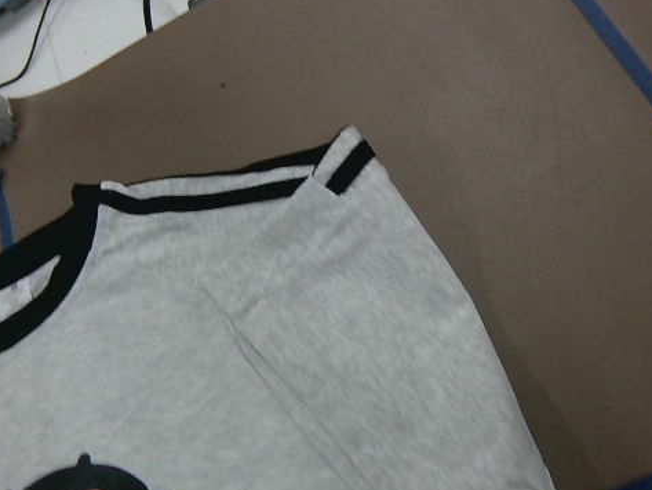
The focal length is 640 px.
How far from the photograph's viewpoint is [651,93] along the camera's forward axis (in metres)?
0.338

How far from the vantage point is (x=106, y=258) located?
1.349 ft

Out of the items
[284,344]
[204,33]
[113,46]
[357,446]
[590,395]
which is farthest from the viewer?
[113,46]

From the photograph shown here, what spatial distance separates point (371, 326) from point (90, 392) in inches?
7.04

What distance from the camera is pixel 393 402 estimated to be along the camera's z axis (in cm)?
32.5

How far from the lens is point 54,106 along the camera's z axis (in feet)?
1.573

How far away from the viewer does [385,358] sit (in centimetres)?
33.3

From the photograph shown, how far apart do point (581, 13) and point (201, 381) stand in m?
0.303

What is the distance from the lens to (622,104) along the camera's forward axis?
34.1 cm

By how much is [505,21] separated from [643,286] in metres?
0.176

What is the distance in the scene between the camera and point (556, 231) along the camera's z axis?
33.0 centimetres

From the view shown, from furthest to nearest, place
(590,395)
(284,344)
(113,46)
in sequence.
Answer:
(113,46) > (284,344) > (590,395)

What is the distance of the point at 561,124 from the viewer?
0.348 m

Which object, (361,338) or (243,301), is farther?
(243,301)

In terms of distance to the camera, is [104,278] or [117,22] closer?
[104,278]

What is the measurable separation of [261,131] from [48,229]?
0.536 feet

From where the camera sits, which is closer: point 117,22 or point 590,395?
point 590,395

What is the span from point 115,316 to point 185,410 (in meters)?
0.080

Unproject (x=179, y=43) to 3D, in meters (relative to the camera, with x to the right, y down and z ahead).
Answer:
(-0.106, -0.145, 0.462)

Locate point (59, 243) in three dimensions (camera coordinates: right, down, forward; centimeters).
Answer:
(-17.9, -0.1, 42.7)

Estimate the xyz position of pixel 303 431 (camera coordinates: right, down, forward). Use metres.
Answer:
(-0.012, 0.099, 0.336)

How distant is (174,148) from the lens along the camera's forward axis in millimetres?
432

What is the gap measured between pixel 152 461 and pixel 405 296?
17.0 cm
